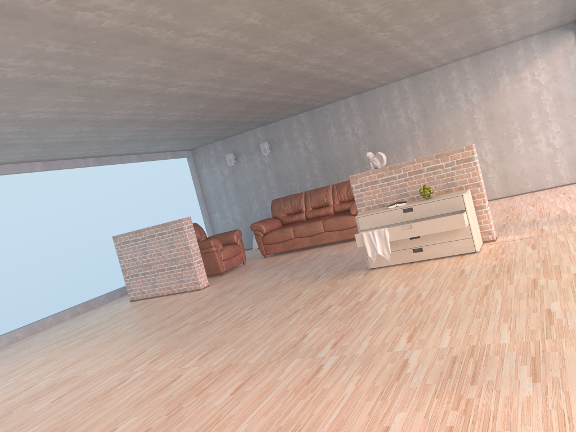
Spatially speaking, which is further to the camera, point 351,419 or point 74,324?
point 74,324

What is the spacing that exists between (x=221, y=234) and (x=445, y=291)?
5.41 metres

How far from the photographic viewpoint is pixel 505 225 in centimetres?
603

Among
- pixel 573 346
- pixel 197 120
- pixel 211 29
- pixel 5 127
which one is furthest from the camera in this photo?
pixel 197 120

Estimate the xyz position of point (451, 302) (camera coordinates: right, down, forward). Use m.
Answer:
(1.19, 0.63, 3.61)

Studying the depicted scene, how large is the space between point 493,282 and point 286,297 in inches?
84.2

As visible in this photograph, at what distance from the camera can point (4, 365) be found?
547 cm

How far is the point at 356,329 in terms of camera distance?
11.7 ft

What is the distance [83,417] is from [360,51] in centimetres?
482

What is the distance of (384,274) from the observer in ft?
16.7

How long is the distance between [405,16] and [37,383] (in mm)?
4862

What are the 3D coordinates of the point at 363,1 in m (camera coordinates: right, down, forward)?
(0.64, -1.82, 4.25)

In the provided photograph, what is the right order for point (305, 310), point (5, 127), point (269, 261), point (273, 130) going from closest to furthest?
point (305, 310)
point (5, 127)
point (269, 261)
point (273, 130)

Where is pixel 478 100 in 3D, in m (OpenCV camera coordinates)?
(3.25, -1.96, 8.50)

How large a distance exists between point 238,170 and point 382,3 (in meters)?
6.72

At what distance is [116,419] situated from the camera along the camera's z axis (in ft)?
9.97

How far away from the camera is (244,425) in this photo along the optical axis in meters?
2.51

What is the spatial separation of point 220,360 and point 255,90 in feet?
13.3

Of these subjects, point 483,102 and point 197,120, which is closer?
point 197,120

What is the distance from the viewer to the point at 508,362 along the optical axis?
245 centimetres

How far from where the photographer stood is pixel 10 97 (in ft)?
14.2

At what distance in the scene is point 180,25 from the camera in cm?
371
